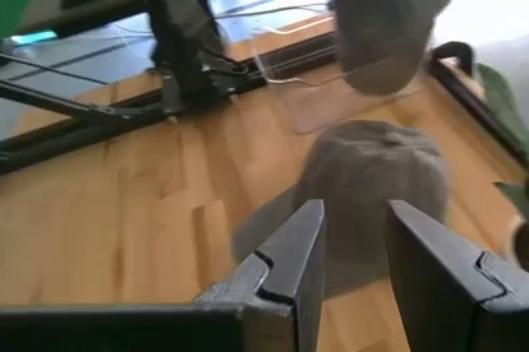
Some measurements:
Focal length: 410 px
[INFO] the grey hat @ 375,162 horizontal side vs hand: right
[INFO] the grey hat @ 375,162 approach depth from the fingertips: 28.9 centimetres
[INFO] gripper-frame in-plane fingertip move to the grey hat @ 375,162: 4.2 centimetres to the right and 10.8 centimetres down
